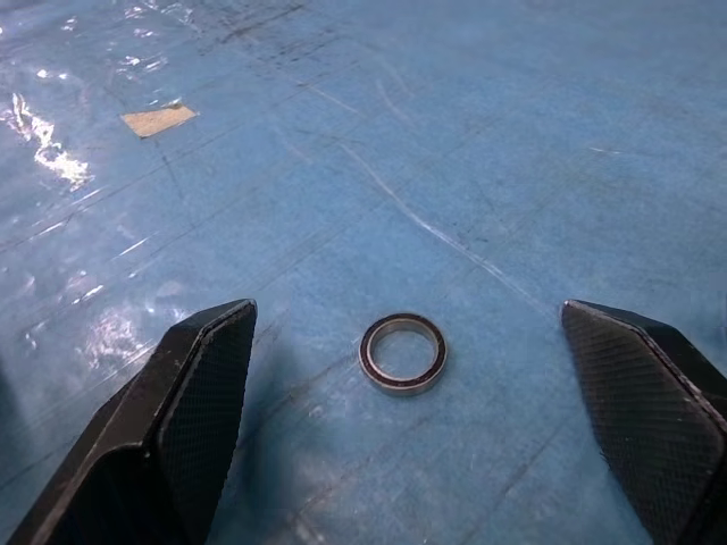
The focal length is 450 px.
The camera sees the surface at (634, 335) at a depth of 7.6 centimeters.
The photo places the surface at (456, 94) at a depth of 18.1 centimeters.
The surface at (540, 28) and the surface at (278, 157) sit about 15.4 centimeters from each other.
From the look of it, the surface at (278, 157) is 16.1 centimeters from the camera.
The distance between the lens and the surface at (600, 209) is 13.1 centimeters.
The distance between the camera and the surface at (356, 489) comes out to 8.8 centimeters.
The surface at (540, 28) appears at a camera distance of 21.9 centimeters.
